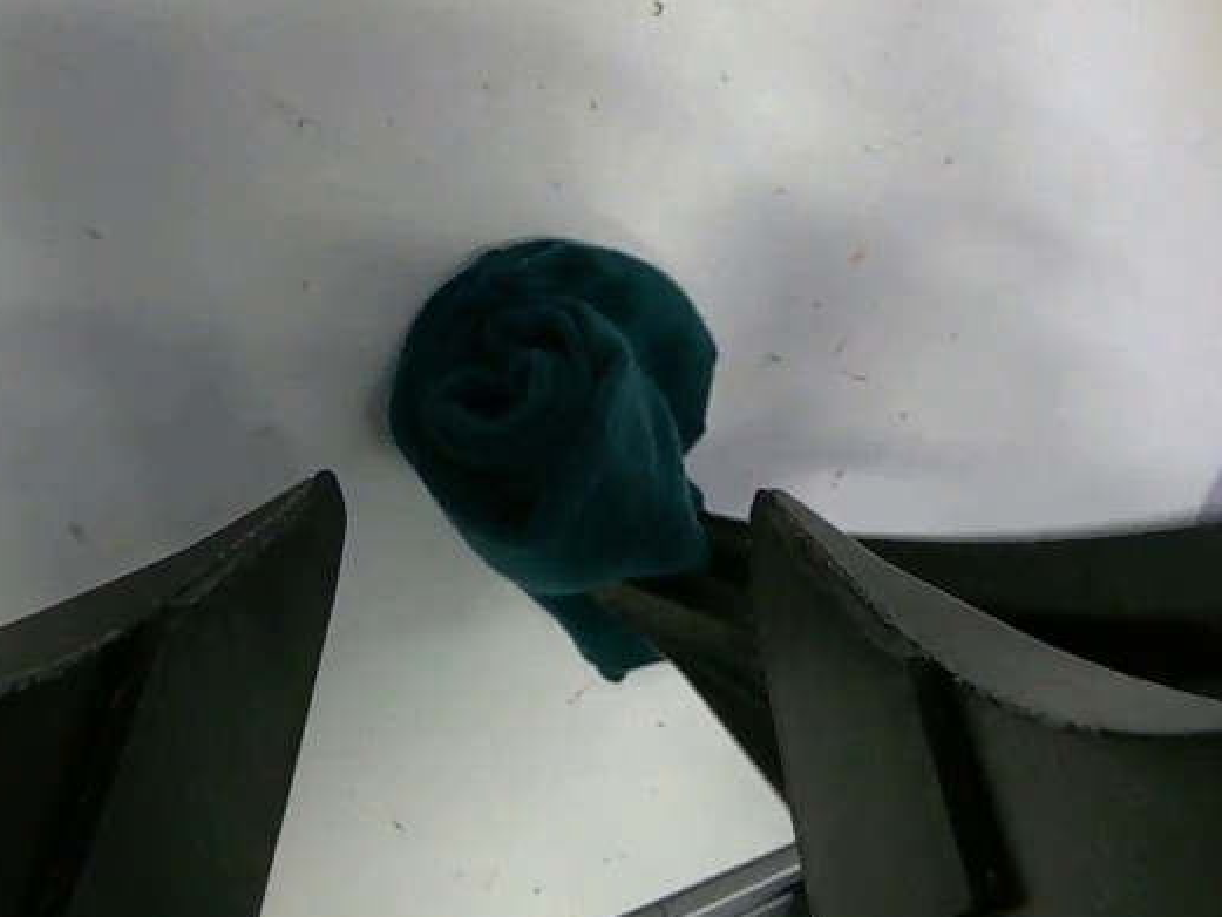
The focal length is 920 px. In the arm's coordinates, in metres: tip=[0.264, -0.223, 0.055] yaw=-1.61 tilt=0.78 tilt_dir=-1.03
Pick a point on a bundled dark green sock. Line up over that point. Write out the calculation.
Bundled dark green sock: pixel (550, 395)
Going straight down, the gripper lands at: (499, 470)
Error right in the picture ~ 0.010 m
Error up in the picture ~ 0.012 m
Picture right, in the arm's axes = (cos(yaw), sin(yaw)) = (cos(-1.61), sin(-1.61)) = (-0.039, -0.999)
Picture up, in the arm's axes = (-sin(yaw), cos(yaw)) = (0.999, -0.039)
Move = error right * picture right + error up * picture up = 0.010 * (-0.039, -0.999) + 0.012 * (0.999, -0.039) = (0.012, -0.010) m
Target = tip + move = (0.264, -0.223) + (0.012, -0.010) = (0.276, -0.233) m
Distance to move = sqrt(0.012**2 + (-0.010)**2) = 0.016 m
Lined up before the move (within 0.02 m)? 0.016 < 0.02, so yes
